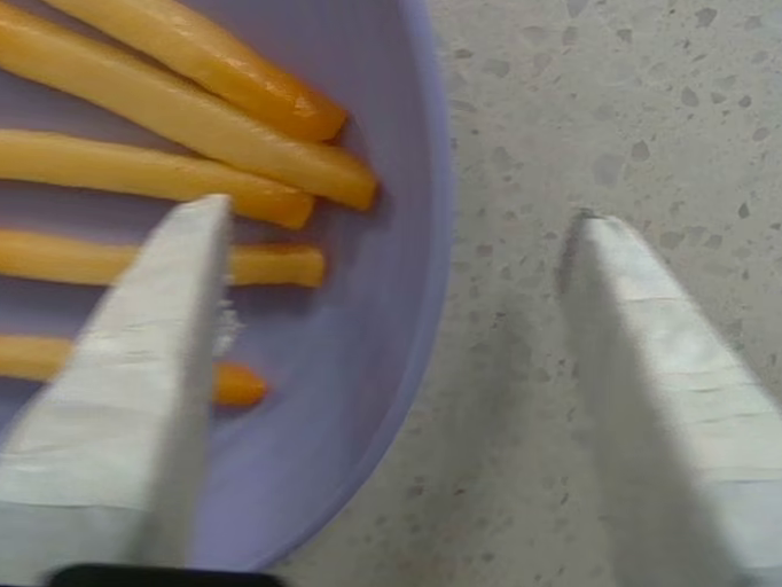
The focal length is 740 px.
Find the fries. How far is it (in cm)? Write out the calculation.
Position in the image: (104, 87)
Edge pixels: (107, 110), (131, 55)
Size in the image = √((131 - 107)² + (110 - 55)²) = 60 px
Real size ≈ 1.1 cm
Distance from the camera = focal length × real size / size in the image = 740 × 1.1 / 60 = 13.6 cm
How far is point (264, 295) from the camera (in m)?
0.155
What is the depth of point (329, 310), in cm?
14.7
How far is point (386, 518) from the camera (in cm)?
16.8
